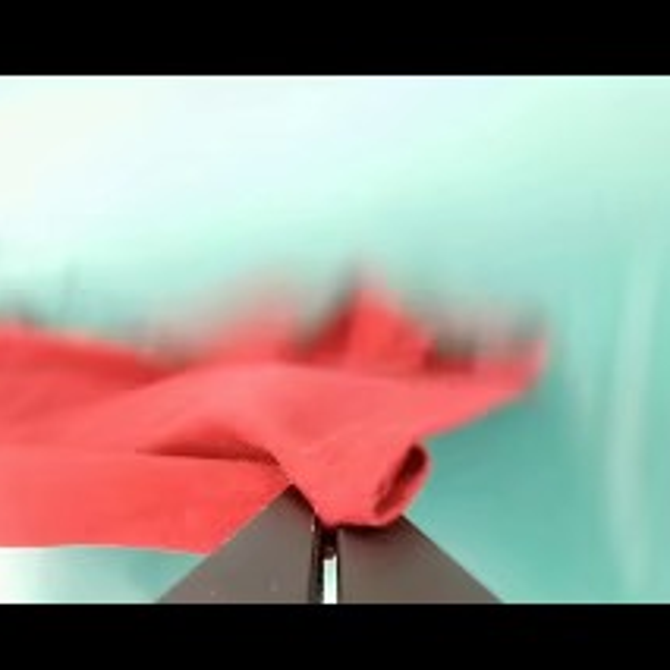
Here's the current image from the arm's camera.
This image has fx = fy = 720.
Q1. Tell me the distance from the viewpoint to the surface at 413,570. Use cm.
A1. Roughly 11.1 cm.

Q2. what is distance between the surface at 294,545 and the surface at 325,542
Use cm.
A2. Roughly 3.0 cm.

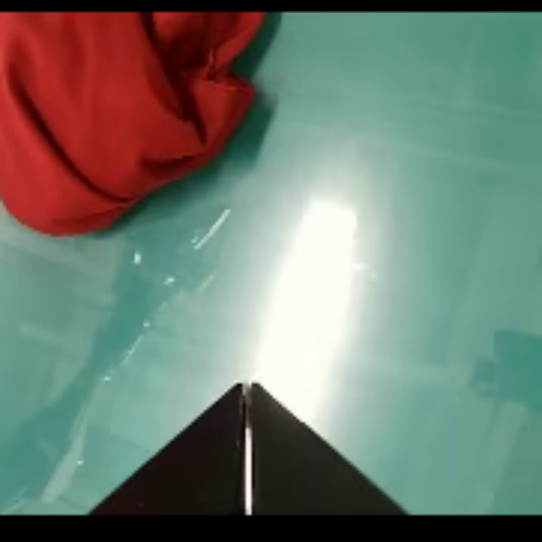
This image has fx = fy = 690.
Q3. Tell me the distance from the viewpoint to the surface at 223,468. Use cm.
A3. Roughly 11.9 cm.

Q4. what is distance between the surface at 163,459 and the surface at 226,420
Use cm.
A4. Roughly 2.2 cm.

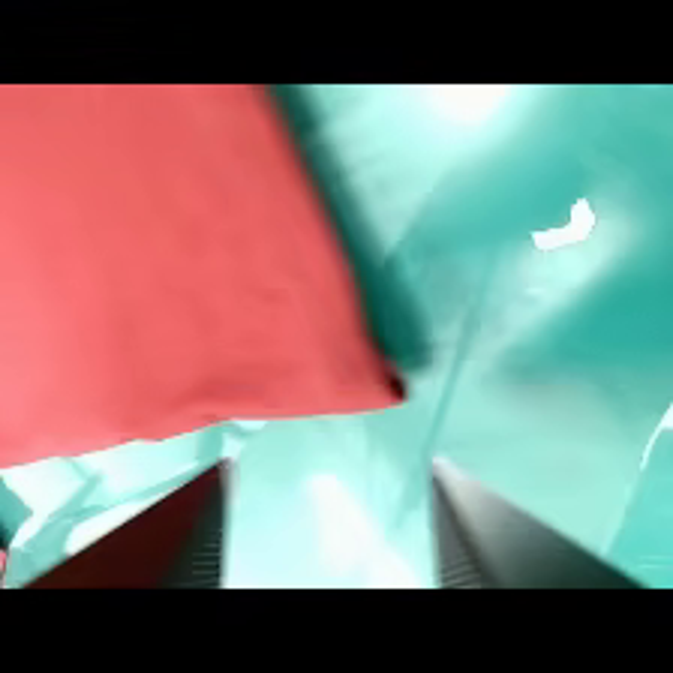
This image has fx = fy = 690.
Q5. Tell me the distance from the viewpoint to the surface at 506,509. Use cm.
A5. Roughly 13.2 cm.

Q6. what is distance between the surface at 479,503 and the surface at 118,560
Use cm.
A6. Roughly 6.9 cm.

